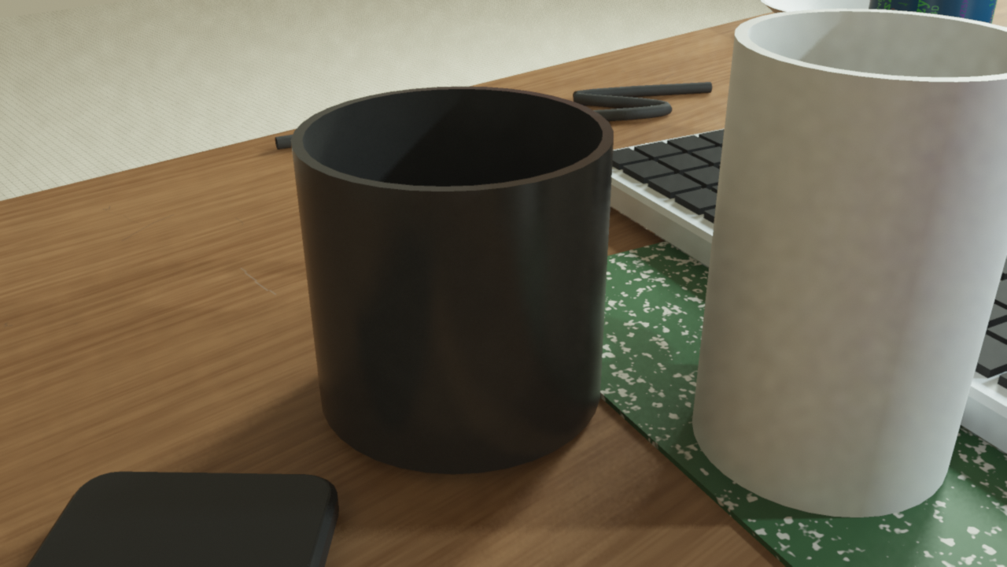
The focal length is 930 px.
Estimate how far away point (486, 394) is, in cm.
24.3
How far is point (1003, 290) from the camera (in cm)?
31.0
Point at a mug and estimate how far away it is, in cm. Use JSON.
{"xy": [456, 273], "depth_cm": 22.6}
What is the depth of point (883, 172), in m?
0.196
